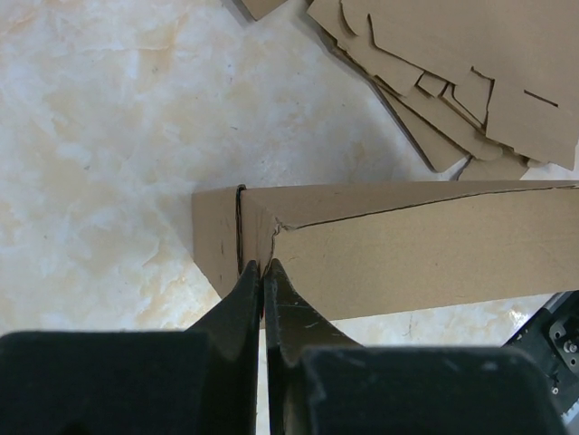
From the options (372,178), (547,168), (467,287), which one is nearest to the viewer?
(467,287)

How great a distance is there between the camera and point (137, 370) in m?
0.032

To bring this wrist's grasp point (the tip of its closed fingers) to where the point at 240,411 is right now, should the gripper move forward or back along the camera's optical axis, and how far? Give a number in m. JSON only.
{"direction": "back", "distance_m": 0.092}

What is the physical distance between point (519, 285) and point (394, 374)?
8.91 inches

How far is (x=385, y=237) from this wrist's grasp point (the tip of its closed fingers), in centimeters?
6.6

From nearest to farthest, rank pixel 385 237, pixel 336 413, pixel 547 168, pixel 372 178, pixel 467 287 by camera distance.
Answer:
1. pixel 336 413
2. pixel 385 237
3. pixel 467 287
4. pixel 372 178
5. pixel 547 168

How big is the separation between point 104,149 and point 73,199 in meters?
0.048

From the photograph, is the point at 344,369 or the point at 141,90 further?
the point at 141,90

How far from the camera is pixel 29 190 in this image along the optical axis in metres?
0.295

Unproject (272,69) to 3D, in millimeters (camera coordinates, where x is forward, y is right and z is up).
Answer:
(363, -16, 138)

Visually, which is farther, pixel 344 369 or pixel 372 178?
pixel 372 178

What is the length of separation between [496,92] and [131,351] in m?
0.480

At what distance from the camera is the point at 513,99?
0.435 meters

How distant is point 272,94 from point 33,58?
20.0 cm

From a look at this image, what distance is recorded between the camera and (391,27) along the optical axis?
378 mm

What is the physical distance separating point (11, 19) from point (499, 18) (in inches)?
18.42

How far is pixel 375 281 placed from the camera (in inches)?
7.41

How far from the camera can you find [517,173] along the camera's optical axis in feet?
1.489

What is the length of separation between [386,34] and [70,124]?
11.63 inches

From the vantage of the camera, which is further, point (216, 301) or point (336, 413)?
point (216, 301)

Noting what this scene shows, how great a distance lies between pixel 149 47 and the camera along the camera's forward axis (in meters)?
0.326

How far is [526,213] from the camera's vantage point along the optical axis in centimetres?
21.5

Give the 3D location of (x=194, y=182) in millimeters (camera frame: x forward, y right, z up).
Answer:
(339, -83, 31)

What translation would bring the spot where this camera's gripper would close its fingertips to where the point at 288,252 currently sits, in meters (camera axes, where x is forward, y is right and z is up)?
(0.015, 0.009, 0.005)

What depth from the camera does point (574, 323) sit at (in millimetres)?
475

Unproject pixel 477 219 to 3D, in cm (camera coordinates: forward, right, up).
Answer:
(20.4, 9.5, -0.1)

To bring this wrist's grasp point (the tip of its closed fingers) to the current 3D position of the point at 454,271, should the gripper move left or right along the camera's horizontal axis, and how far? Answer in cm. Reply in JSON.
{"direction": "right", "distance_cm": 9.3}
